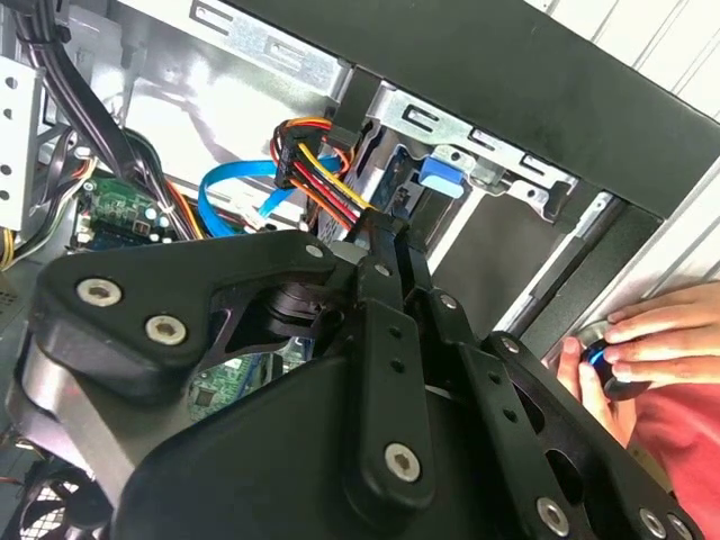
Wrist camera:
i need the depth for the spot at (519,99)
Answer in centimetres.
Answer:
14.1 cm
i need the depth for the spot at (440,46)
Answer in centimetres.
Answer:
13.1 cm
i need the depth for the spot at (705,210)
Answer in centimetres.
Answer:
37.7 cm
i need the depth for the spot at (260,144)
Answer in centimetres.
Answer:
31.6 cm
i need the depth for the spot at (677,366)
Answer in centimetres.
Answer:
38.0 cm
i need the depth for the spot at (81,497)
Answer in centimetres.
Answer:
34.5 cm
